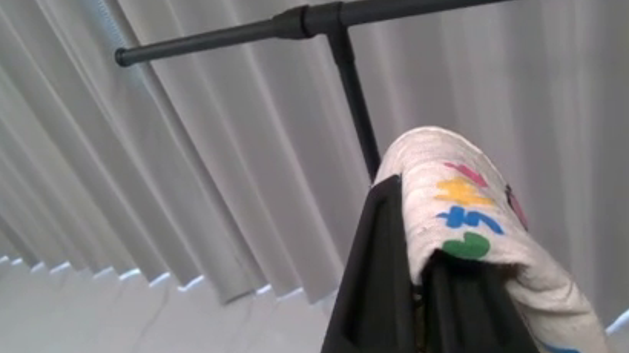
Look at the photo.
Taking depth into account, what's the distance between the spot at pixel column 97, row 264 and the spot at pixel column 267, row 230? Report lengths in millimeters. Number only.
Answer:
1177
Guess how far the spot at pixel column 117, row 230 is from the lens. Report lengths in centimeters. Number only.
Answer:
222.6
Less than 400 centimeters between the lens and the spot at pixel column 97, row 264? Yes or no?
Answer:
yes
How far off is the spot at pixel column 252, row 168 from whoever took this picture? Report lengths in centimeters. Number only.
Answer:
163.2
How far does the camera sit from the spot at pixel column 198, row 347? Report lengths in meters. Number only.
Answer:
1.877
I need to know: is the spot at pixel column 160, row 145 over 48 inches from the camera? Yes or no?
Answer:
yes
